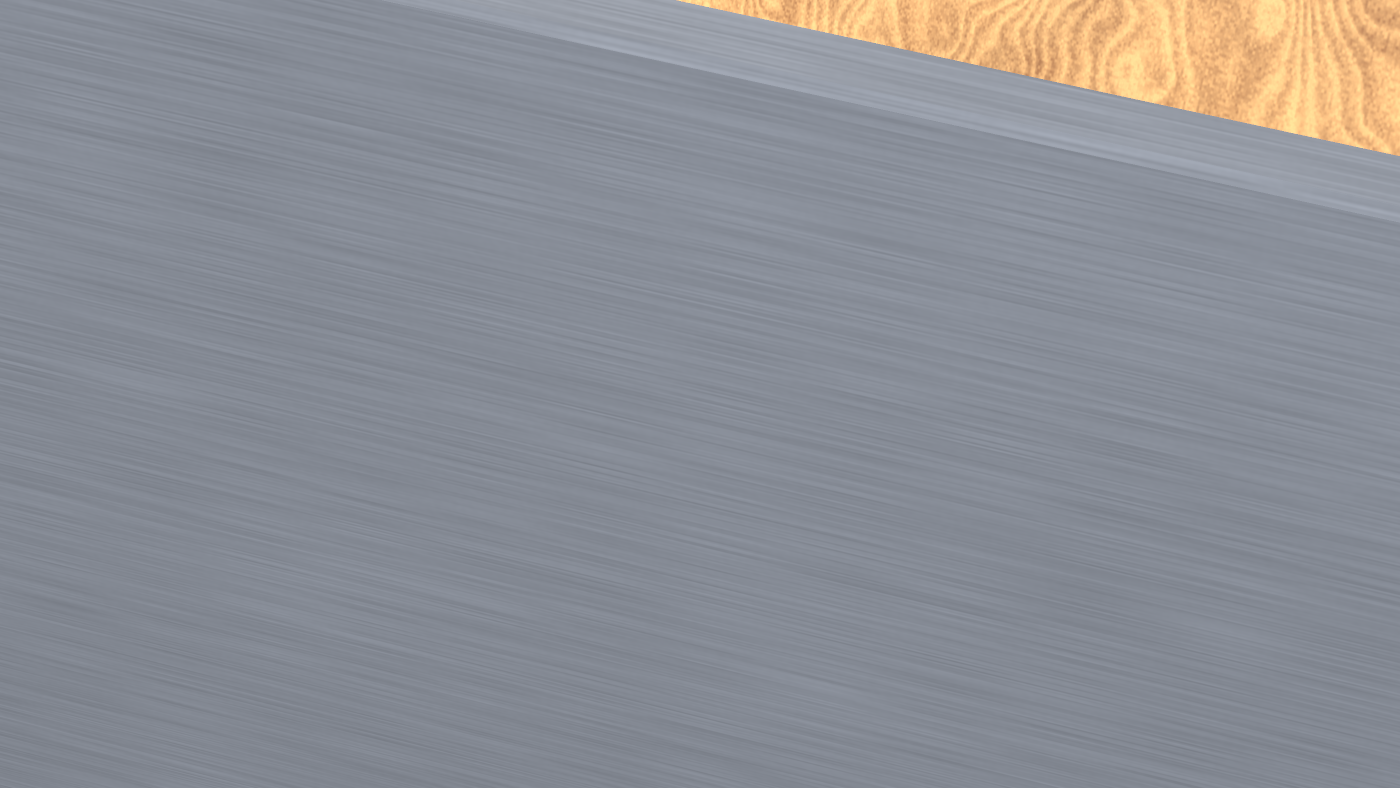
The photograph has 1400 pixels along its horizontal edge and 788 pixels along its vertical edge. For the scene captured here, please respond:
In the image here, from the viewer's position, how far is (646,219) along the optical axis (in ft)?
0.91

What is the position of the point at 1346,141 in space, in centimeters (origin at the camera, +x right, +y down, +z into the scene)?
(14.9, -5.8, 67.2)

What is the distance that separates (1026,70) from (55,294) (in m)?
0.48

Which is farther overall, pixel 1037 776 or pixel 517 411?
pixel 1037 776

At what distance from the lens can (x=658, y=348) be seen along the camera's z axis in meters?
0.29

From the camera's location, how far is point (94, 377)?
31.9 cm

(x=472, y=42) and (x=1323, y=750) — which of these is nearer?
(x=472, y=42)

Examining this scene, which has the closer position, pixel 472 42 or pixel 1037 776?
pixel 472 42

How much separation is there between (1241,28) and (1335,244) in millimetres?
453

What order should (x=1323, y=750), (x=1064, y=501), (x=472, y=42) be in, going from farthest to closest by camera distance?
(x=1323, y=750), (x=1064, y=501), (x=472, y=42)

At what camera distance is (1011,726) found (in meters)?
0.33

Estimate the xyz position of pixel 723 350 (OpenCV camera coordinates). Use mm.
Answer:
(2, -4, 289)

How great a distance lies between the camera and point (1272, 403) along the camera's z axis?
274 mm

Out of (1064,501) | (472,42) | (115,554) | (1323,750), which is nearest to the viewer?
(472,42)

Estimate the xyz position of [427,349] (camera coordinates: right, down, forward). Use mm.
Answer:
(-28, -5, 301)

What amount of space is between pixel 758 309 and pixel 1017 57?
19.25 inches

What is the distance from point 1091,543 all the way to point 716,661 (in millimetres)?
52

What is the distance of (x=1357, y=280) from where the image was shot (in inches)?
10.21

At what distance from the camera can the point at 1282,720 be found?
1.021 feet

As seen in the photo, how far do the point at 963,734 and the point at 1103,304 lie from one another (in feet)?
0.25

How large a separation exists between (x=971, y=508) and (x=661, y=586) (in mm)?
41

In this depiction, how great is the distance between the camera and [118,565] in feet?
1.14

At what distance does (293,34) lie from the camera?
0.887ft
